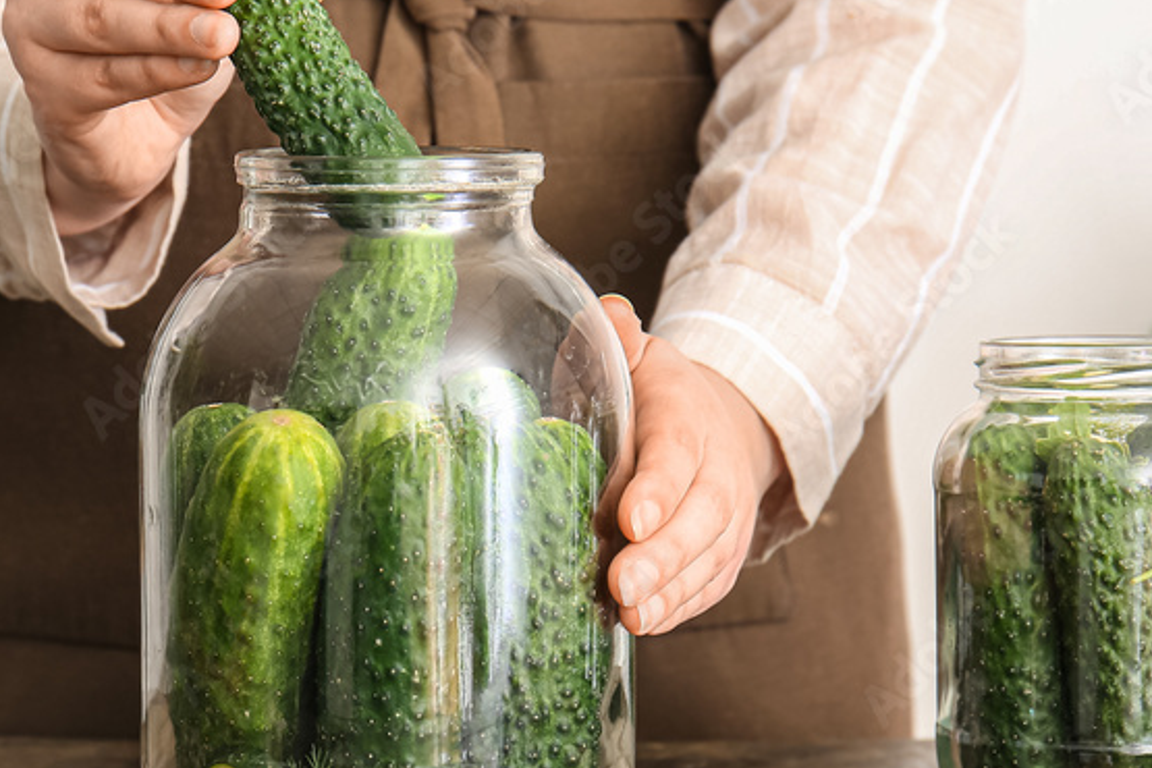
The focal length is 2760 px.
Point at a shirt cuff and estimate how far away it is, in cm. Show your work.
Location: (775, 380)
Endpoints: (723, 266), (827, 501)
Size in pixels = sqrt((827 - 723)**2 + (501 - 266)**2) = 257 px
Real size ~ 10.0 cm
Depth = focal length * real size / size in pixels = 2760 * 10.0 / 257 = 107.4 cm
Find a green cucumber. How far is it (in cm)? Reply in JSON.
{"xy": [397, 650], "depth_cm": 82.2}
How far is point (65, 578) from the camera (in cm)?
127.0
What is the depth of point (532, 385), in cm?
85.1
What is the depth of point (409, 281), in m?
0.844
